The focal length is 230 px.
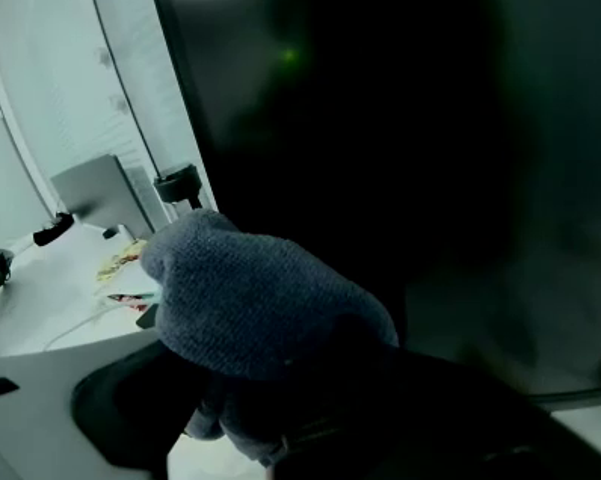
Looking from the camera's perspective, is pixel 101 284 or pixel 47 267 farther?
pixel 47 267

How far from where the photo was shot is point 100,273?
1.411 ft

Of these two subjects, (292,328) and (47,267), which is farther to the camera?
(47,267)

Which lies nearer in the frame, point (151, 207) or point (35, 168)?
point (151, 207)

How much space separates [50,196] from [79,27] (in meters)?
1.450

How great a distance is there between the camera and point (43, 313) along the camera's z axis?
0.328 m

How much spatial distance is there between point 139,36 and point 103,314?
0.510 m

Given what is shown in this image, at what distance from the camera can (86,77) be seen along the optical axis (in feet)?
0.878

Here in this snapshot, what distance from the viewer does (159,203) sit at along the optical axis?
0.428 m

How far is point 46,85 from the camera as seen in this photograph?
314 millimetres

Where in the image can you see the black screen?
(388, 50)

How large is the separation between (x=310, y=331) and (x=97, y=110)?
1.943 feet

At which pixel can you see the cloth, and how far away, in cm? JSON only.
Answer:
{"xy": [263, 307], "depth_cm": 7.0}

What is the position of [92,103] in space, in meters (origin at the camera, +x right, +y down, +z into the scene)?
(-0.447, -0.300, 0.310)

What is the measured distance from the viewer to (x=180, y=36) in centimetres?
5.1

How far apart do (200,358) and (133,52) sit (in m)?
0.443

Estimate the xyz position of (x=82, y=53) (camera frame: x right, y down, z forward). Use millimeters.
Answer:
(-430, -384, 231)

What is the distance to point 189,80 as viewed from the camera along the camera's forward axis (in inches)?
2.39

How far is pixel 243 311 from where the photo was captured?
0.223 ft
